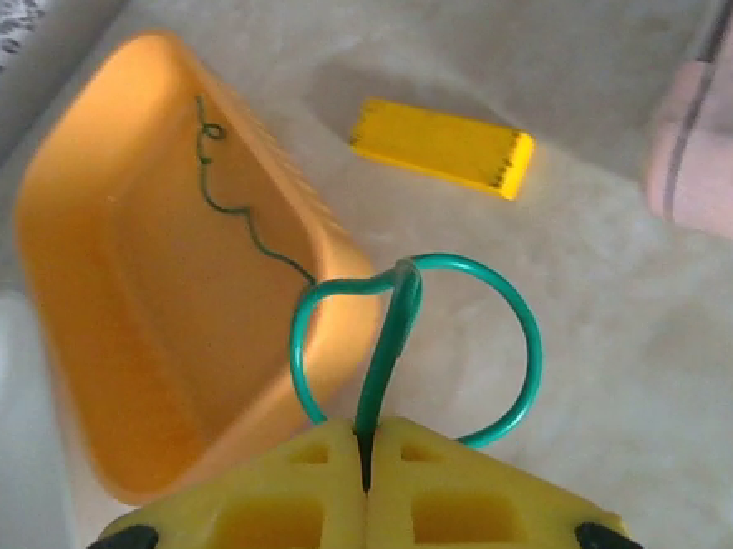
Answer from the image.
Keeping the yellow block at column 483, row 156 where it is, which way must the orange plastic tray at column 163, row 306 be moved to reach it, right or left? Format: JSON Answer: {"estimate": "right"}
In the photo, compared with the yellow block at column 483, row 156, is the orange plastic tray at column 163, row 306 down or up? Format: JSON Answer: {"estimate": "down"}
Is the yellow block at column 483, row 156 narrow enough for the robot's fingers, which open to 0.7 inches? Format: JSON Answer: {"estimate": false}
